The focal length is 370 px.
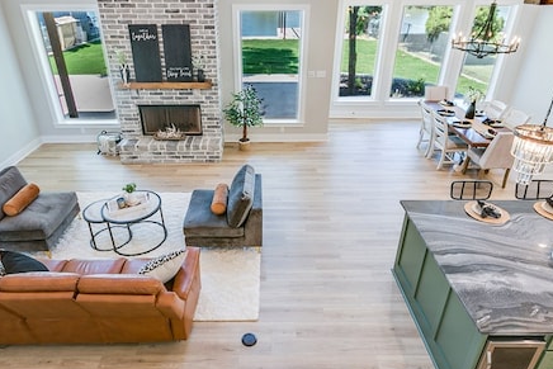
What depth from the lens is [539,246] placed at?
3417 millimetres

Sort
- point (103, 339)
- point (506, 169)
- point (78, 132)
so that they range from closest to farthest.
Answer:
1. point (103, 339)
2. point (506, 169)
3. point (78, 132)

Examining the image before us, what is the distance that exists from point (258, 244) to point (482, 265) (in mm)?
2545

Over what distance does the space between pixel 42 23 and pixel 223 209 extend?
553 cm

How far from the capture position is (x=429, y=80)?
9242mm

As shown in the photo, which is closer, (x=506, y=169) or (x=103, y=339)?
(x=103, y=339)

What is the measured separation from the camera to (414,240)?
154 inches

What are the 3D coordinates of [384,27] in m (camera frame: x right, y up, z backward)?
(2.49, 3.64, -8.40)

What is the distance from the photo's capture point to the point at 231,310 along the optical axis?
3.97 meters

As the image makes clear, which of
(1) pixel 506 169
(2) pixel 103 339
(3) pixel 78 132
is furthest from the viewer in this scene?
(3) pixel 78 132

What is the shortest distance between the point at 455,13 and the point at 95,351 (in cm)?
936

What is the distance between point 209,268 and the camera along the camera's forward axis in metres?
4.51

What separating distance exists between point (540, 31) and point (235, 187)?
798cm

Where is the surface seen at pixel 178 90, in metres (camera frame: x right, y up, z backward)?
(-1.88, 1.79, -6.83)

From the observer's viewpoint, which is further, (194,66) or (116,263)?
(194,66)

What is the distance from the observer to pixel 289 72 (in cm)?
795

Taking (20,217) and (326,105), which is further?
(326,105)

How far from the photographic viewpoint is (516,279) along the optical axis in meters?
3.07

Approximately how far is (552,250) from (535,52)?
22.9 ft

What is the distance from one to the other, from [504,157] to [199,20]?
5636 mm

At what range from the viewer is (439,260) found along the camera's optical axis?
327 centimetres

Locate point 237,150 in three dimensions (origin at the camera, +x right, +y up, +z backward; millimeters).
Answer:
(-814, 722, -7552)

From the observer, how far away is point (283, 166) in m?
6.94
